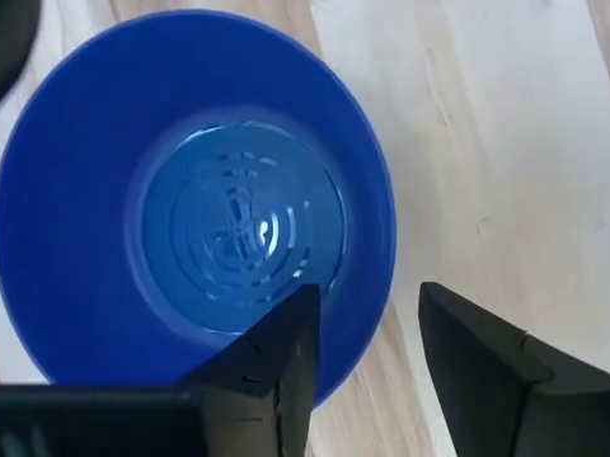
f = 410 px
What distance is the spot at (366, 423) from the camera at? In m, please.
0.148
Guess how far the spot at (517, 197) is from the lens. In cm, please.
13.4
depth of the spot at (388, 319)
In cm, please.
14.6
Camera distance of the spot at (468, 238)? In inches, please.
5.4
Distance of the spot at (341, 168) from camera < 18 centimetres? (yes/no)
Yes.
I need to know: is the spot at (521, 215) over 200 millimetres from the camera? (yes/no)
No.
